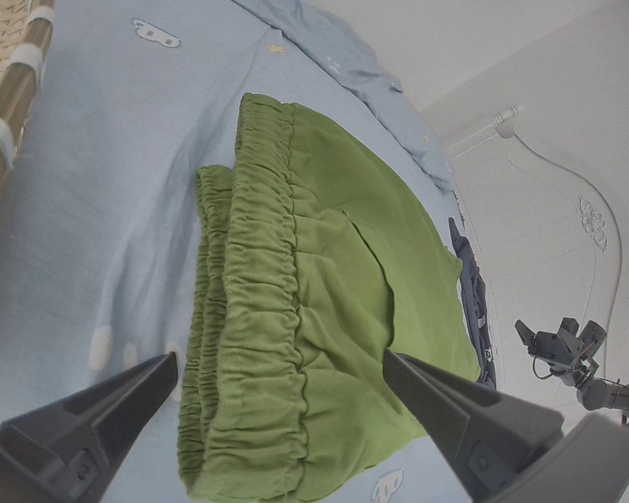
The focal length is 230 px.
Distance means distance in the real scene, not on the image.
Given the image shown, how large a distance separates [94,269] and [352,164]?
0.163 meters

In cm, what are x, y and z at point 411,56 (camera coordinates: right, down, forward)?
(65.4, -120.4, 110.2)

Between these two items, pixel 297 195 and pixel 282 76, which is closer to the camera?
pixel 297 195

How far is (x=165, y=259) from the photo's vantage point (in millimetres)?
88

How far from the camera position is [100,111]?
0.246 ft

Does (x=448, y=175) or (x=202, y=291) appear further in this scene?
(x=448, y=175)

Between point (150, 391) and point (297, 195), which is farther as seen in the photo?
point (297, 195)

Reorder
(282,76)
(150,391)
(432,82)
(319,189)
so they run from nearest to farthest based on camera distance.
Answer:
1. (150,391)
2. (319,189)
3. (282,76)
4. (432,82)

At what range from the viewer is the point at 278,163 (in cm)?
10.7

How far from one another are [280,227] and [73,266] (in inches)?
3.39

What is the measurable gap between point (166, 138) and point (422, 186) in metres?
0.585

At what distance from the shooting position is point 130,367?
63 mm

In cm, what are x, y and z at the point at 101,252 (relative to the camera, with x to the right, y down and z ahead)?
(-8.4, 0.1, 6.6)

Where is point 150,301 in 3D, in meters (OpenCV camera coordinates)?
(-0.067, 0.021, 0.077)

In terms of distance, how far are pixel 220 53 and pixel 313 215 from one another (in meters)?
0.206

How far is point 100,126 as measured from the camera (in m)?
0.074

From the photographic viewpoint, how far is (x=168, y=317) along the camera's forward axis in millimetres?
81

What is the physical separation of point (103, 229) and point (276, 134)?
97mm

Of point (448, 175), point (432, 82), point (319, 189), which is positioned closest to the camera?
point (319, 189)

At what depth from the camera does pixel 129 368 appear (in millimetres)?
59

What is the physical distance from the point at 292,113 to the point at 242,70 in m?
0.123

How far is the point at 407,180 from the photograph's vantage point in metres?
0.459

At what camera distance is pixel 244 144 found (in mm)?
97
